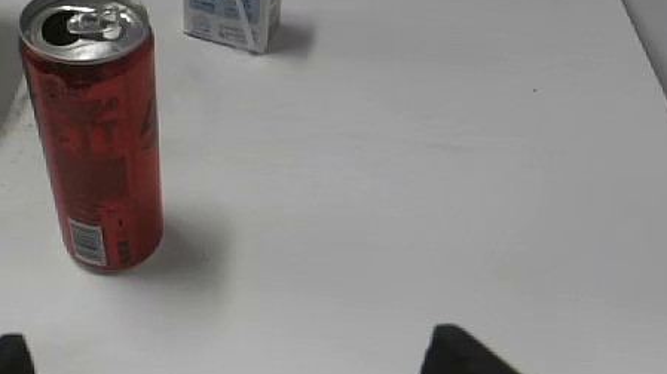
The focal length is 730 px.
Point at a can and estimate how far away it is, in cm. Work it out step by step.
Position in the image: (85, 36)
Edge pixels: (39, 130), (156, 124)
Apparent span = √((156 − 39)² + (130 − 124)²) = 117 px
Real span ≈ 5.1 cm
Distance = focal length × real span / apparent span = 730 × 5.1 / 117 = 31.8 cm
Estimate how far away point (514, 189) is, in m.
0.437
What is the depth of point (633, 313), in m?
0.383
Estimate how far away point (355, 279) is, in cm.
39.1
